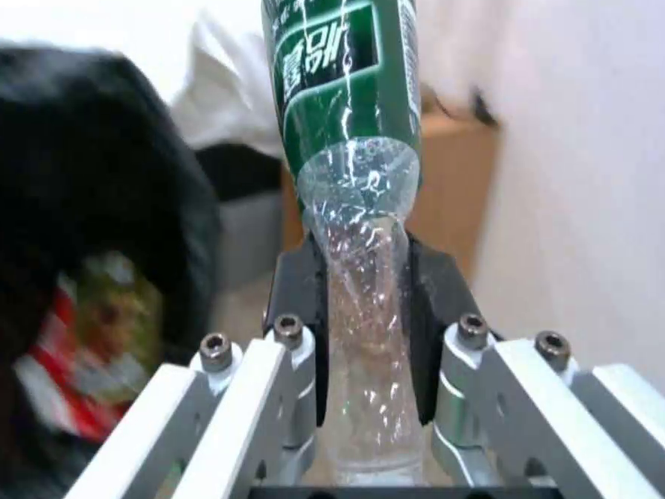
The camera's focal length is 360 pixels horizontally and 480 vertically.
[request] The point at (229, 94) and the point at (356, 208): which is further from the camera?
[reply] the point at (229, 94)
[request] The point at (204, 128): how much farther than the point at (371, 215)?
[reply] 663 mm
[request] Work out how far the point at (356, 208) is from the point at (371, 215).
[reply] 5 mm
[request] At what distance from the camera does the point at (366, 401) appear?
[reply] 111 mm
